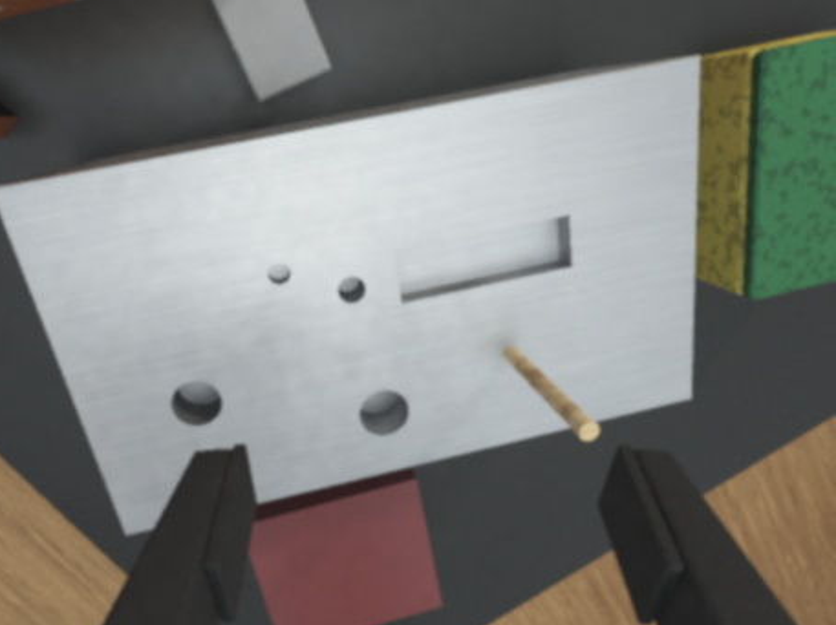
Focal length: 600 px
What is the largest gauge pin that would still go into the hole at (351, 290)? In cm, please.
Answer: 0.8 centimeters
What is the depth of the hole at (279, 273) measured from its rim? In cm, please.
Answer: 0.6 centimeters
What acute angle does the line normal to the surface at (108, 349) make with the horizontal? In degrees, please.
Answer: 90°
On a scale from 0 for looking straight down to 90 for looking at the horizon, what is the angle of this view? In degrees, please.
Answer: 23°
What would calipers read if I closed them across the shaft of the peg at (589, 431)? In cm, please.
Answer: 0.5 centimeters
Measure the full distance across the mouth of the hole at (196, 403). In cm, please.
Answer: 1.4 centimeters
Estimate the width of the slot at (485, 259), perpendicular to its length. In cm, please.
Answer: 1.6 centimeters
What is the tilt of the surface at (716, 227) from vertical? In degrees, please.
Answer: 0°
